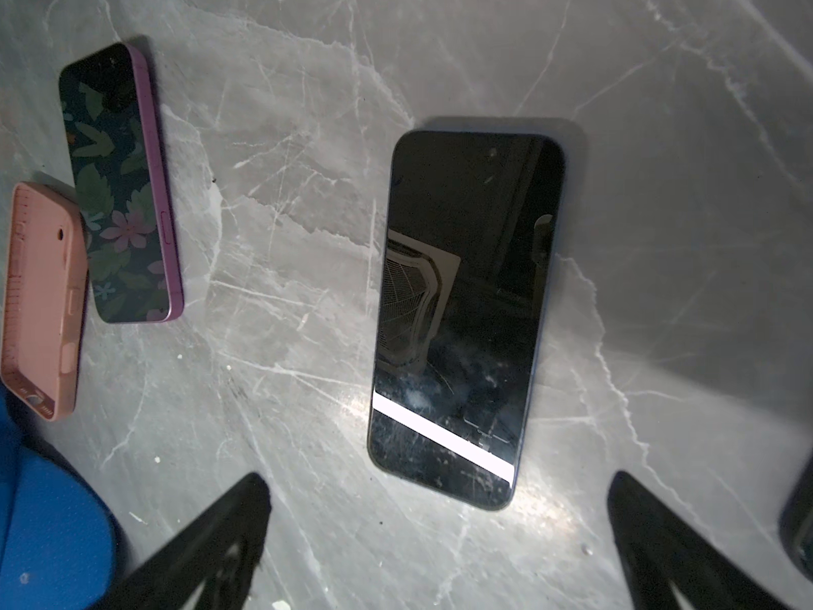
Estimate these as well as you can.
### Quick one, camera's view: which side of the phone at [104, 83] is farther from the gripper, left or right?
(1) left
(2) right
1

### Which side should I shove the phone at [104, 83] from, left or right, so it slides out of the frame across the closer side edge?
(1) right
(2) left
1

